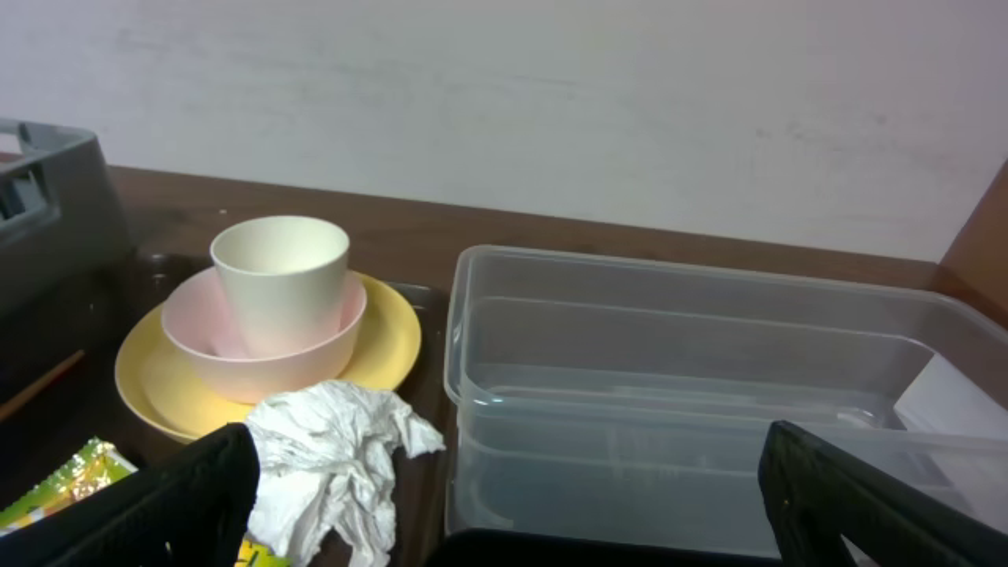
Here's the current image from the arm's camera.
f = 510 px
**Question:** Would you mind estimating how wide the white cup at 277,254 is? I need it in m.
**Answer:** Roughly 0.068 m.

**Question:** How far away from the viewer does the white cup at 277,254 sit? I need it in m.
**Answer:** Roughly 0.322 m.

